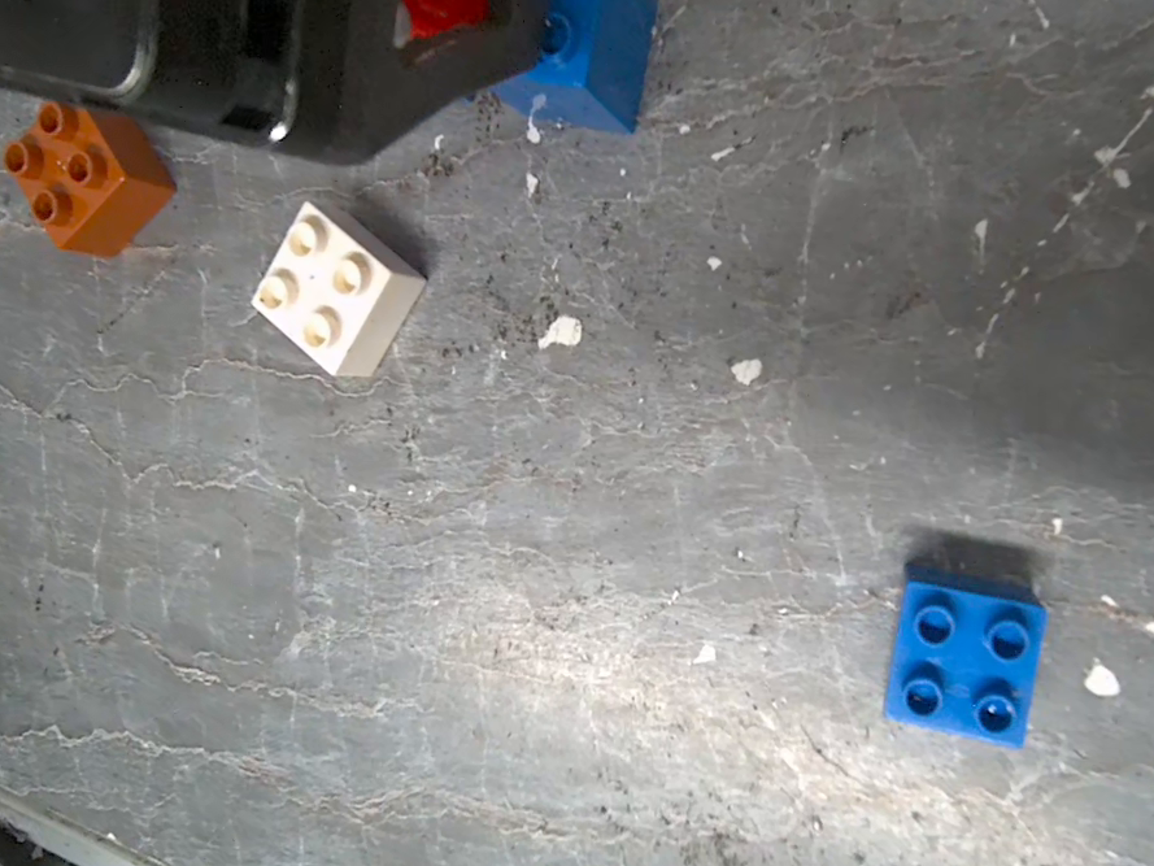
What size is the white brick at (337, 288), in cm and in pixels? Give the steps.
True size: about 3.4 cm
Edge pixels: (301, 349), (370, 233)
Size in the image = sqrt((370 - 301)^2 + (349 - 233)^2) = 135 px
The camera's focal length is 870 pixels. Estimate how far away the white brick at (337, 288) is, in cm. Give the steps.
Distance from the camera = focal length * true size / size in the image = 870 * 3.4 / 135 = 21.9 cm
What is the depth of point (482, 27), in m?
0.173
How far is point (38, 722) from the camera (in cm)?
28.9
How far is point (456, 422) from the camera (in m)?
0.247
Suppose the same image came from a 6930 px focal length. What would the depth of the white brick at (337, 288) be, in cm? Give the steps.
Distance from the camera = focal length * true size / size in the image = 6930 * 3.4 / 135 = 174.5 cm
